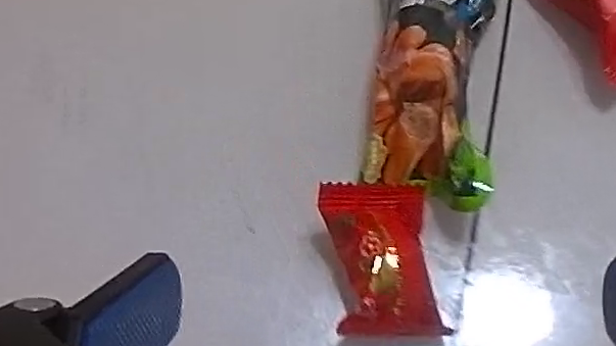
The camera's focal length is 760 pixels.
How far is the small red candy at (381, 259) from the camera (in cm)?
21.8
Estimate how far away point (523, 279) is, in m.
0.227
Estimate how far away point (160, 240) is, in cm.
22.4
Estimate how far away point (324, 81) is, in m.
0.262
